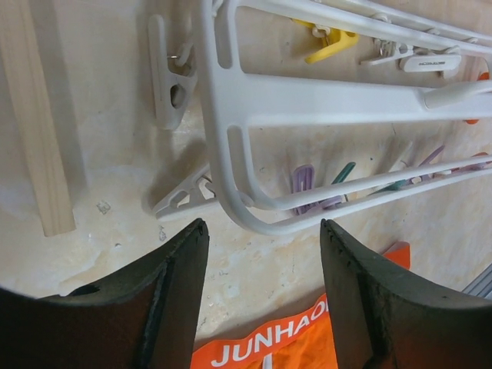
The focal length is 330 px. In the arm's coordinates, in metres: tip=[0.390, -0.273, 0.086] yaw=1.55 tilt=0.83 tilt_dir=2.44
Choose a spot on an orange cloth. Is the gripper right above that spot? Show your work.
Orange cloth: at (288, 344)
Where the gripper would land: (250, 220)
Offset right in the image ≈ 0.077 m
Offset up in the image ≈ -0.150 m
Image right, in the arm's axes = (cos(yaw), sin(yaw)) = (cos(1.55), sin(1.55)) = (0.021, 1.000)
Image up, in the arm's axes = (-sin(yaw), cos(yaw)) = (-1.000, 0.021)
Move = offset right * image right + offset up * image up = 0.077 * (0.021, 1.000) + (-0.150) * (-1.000, 0.021) = (0.152, 0.074) m
Target = tip + move = (0.390, -0.273) + (0.152, 0.074) = (0.542, -0.199) m
Distance to move = sqrt(0.152^2 + 0.074^2) = 0.169 m
Lined up (within 0.02 m)? 0.169 >= 0.02, so no
